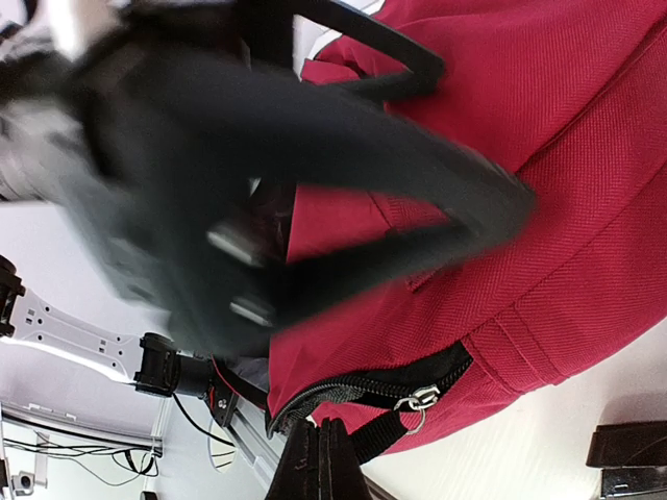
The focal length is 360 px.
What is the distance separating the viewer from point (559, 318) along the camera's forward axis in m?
0.103

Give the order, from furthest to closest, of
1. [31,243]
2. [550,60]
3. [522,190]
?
[31,243]
[550,60]
[522,190]

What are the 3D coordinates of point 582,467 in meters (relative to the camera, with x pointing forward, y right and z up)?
(0.153, 0.157, -0.133)

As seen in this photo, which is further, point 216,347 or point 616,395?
point 616,395

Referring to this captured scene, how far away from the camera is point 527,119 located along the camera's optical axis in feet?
0.331

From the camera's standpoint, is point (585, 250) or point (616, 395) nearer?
point (585, 250)

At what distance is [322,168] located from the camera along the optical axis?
0.053 meters

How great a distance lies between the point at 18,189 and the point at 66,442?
2.507 feet

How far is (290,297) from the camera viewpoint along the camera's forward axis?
0.079m

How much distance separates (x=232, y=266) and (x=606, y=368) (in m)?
0.226

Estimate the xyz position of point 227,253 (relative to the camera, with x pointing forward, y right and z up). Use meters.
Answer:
(0.064, -0.018, -0.001)

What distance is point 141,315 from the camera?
25.86 inches

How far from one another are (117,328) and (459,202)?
2.418ft

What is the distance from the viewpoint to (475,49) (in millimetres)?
119

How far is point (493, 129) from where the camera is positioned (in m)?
0.111

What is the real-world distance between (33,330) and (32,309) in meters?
0.023

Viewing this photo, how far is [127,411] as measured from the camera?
636mm
